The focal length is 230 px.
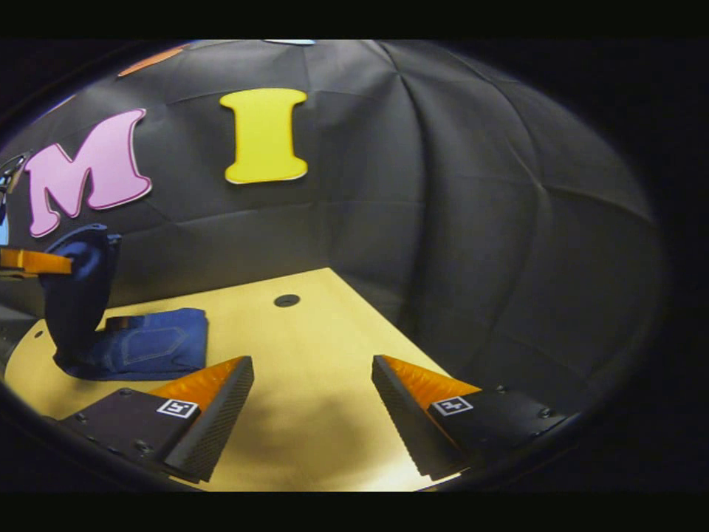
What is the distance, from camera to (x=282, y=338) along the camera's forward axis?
0.993 ft

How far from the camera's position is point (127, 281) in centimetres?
30.7

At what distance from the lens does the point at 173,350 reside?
0.216 m

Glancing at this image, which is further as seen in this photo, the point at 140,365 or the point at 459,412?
the point at 140,365

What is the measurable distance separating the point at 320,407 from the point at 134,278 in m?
0.512

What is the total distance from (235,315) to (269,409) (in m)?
0.229

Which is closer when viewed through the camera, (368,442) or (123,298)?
(368,442)

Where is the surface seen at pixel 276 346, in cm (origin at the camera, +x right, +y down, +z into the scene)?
(-10.6, 12.9, 28.3)

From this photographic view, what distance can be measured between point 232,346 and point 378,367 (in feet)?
0.818

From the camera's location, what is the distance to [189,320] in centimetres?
29.1

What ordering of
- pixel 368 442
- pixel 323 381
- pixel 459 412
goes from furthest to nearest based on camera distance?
pixel 323 381, pixel 368 442, pixel 459 412

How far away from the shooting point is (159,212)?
29.4 centimetres

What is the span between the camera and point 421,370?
0.384ft

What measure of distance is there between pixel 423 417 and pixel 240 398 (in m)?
0.099

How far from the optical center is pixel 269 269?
489 millimetres

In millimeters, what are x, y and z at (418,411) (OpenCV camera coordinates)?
(32, 68, 72)

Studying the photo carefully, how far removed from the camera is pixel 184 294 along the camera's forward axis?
40.9 centimetres
